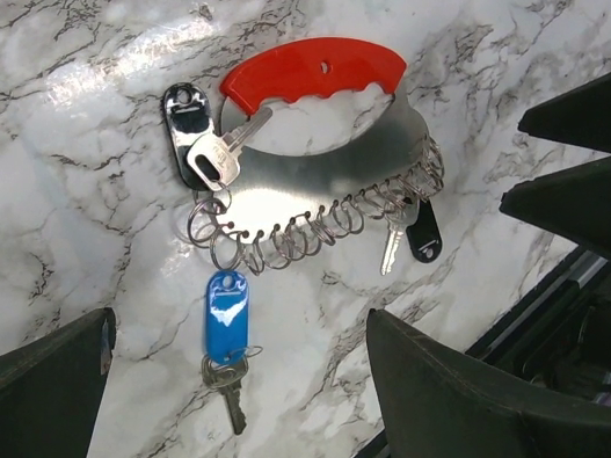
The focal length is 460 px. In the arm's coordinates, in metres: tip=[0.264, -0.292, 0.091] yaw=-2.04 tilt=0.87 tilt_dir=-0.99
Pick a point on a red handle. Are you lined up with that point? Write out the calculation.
Red handle: pixel (322, 66)
Where the gripper would land if it went straight down: (163, 282)
Gap right in the image ≈ 0.087 m
Gap up in the image ≈ 0.107 m
Image right, in the arm's axes = (cos(yaw), sin(yaw)) = (cos(-2.04), sin(-2.04)) = (-0.452, -0.892)
Image up, in the arm's axes = (-sin(yaw), cos(yaw)) = (0.892, -0.452)
Move = gap right · image right + gap up · image up = 0.087 · (-0.452, -0.892) + 0.107 · (0.892, -0.452) = (0.056, -0.126) m
Goal = tip + move = (0.264, -0.292) + (0.056, -0.126) = (0.320, -0.418) m
Length of the move = √(0.056² + (-0.126)²) = 0.138 m
Lined up (within 0.02 m)? 0.138 ≥ 0.02, so no
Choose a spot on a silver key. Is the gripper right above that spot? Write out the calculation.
Silver key: pixel (217, 150)
Where the gripper would land if it went straight down: (163, 282)
Gap right in the image ≈ 0.025 m
Gap up in the image ≈ 0.061 m
Image right, in the arm's axes = (cos(yaw), sin(yaw)) = (cos(-2.04), sin(-2.04)) = (-0.452, -0.892)
Image up, in the arm's axes = (-sin(yaw), cos(yaw)) = (0.892, -0.452)
Move = gap right · image right + gap up · image up = 0.025 · (-0.452, -0.892) + 0.061 · (0.892, -0.452) = (0.043, -0.050) m
Goal = tip + move = (0.264, -0.292) + (0.043, -0.050) = (0.307, -0.342) m
Length of the move = √(0.043² + (-0.050)²) = 0.066 m
Lined up (within 0.02 m)? 0.066 ≥ 0.02, so no
